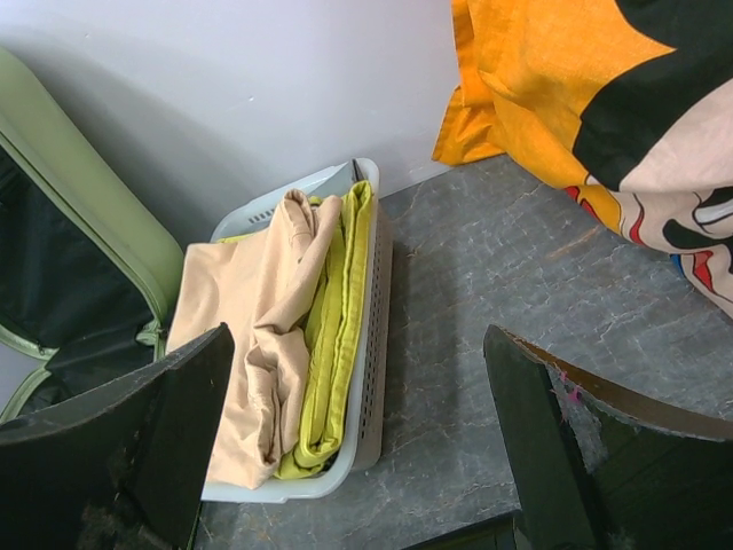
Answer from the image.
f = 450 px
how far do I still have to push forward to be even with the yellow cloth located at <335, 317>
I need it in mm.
142mm.
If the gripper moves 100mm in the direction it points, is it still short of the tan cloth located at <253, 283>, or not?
Yep.
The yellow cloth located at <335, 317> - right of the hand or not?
Nope.
